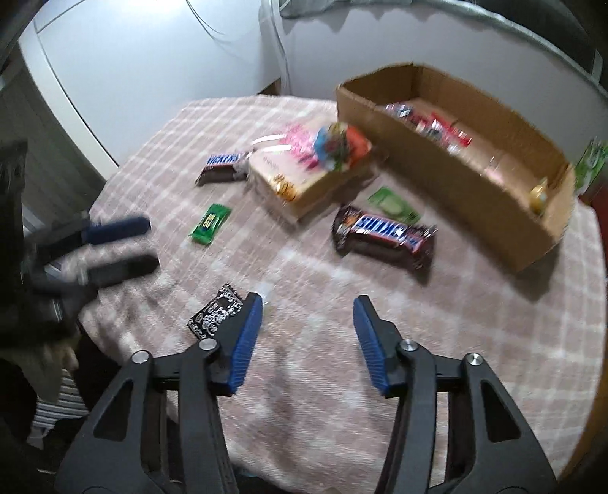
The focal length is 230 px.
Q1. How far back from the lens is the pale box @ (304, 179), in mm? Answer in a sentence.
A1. The pale box @ (304, 179) sits 189 mm from the camera.

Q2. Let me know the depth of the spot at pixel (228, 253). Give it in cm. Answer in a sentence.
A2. Seen from the camera, the spot at pixel (228, 253) lies at a depth of 19.9 cm.

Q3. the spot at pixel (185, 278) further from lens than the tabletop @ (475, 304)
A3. yep

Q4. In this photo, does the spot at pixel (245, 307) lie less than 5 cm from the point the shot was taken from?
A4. nope

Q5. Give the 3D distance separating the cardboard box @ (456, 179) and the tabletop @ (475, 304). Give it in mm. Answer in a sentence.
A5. The estimated distance from the tabletop @ (475, 304) to the cardboard box @ (456, 179) is 99 mm.

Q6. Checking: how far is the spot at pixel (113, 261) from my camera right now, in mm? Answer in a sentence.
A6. Relative to the camera, the spot at pixel (113, 261) sits at a depth of 99 mm.

